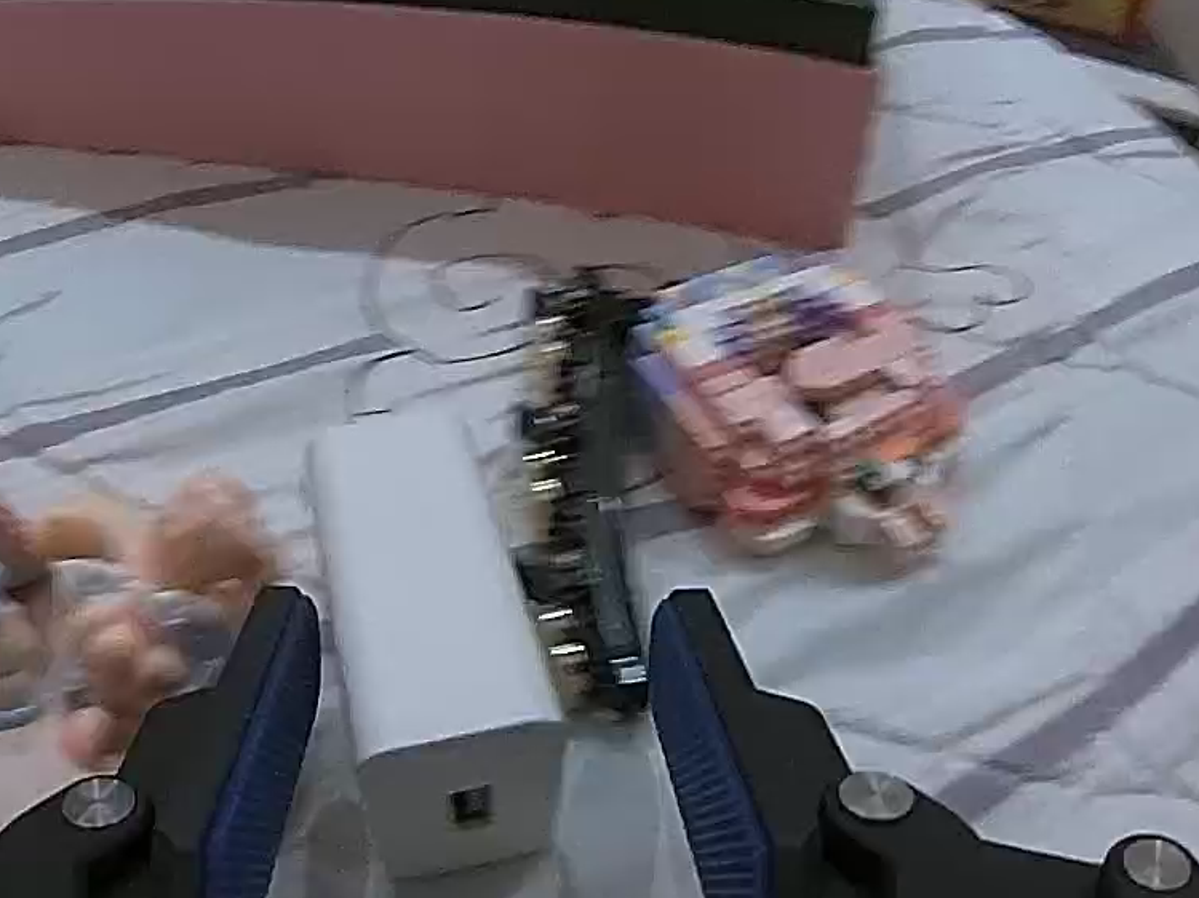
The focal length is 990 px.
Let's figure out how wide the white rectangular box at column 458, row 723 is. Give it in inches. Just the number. 0.8
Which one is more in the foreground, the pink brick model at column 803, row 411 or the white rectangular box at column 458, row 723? white rectangular box
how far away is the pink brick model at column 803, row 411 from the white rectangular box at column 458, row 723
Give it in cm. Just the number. 7.9
